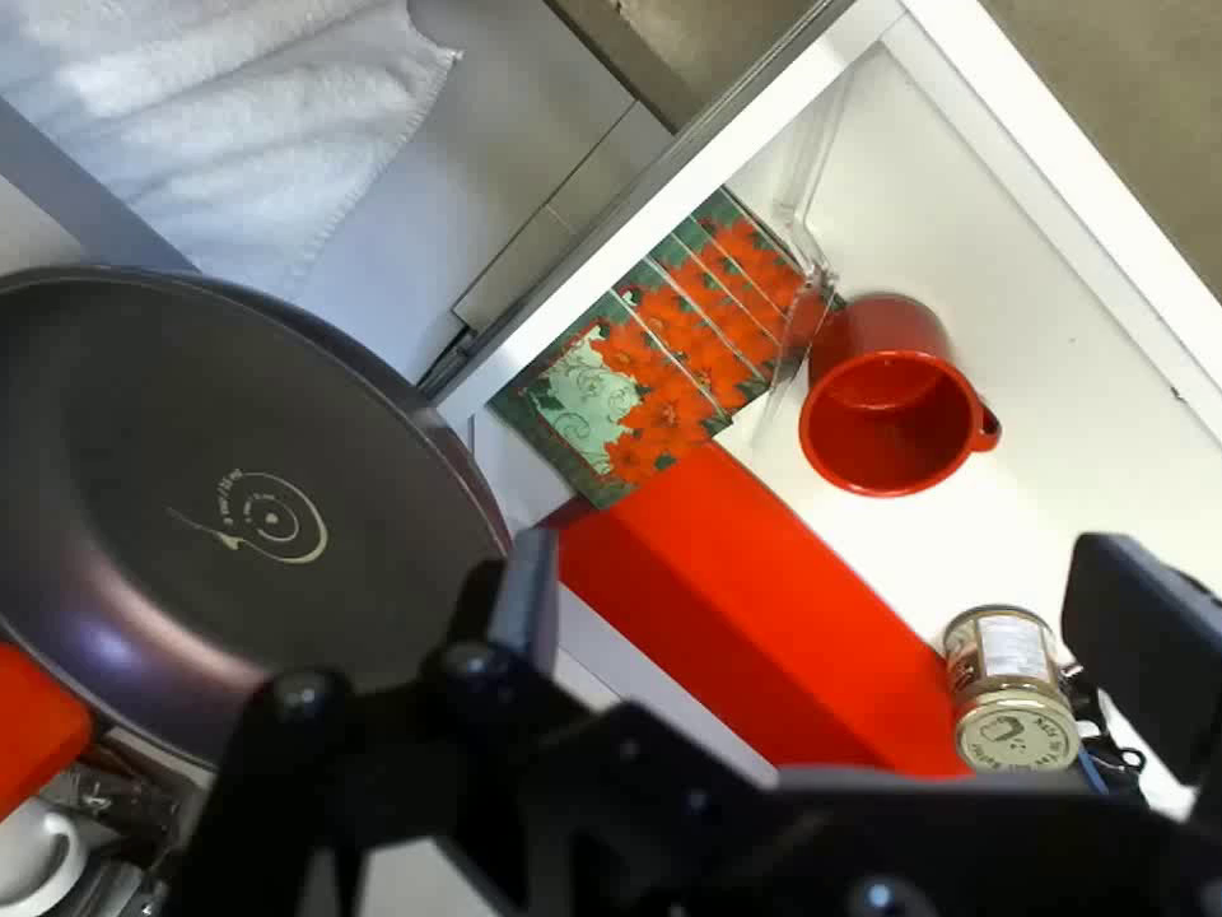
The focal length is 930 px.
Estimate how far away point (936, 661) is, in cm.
67.4
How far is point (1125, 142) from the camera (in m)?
1.378
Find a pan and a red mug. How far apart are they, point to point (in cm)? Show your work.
Pan: at (203, 498), depth ≈ 49.0 cm
Red mug: at (899, 418), depth ≈ 55.7 cm
Offset across the image ≈ 38.7 cm
Depth offset = 55.7 - 49.0 = 6.7 cm
Straight-line distance = √(offset across the image² + depth offset²) = √(38.7² + 6.7²) = 39.3 cm
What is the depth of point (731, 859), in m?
0.079
